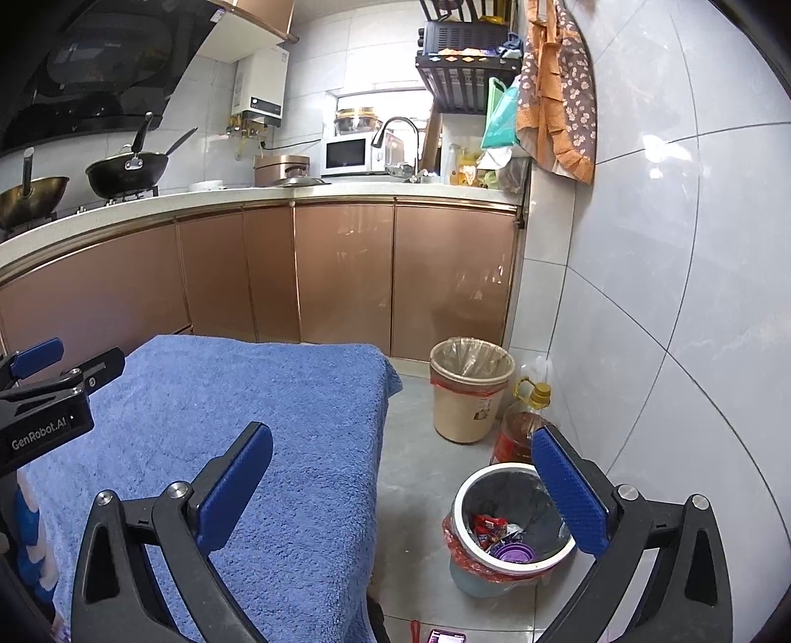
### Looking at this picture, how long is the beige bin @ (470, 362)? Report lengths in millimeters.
Approximately 361 mm.

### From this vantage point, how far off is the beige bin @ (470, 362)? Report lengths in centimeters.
Approximately 105.3 cm.

